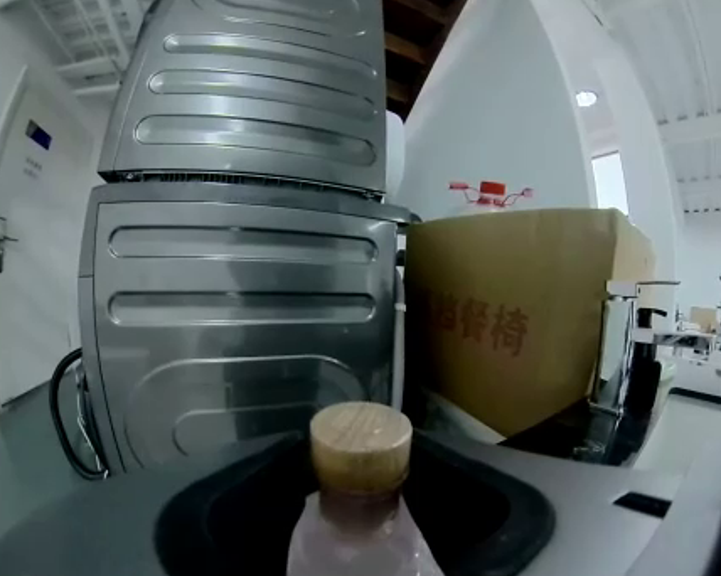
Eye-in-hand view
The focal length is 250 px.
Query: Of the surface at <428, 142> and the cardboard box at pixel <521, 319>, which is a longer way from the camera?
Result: Looks like the surface at <428, 142>.
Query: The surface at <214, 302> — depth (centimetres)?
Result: Maybe 32.9 centimetres.
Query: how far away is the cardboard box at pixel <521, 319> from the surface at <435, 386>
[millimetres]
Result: Straight line: 312 millimetres.
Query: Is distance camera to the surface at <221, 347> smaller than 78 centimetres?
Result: Yep
